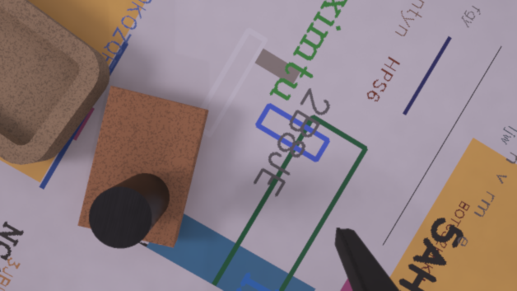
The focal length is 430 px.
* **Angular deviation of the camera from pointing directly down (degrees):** 4
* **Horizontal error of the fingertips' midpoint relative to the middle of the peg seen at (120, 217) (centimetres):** 1.9
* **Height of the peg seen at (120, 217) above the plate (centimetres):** 4.2
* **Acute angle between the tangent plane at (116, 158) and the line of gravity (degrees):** 90
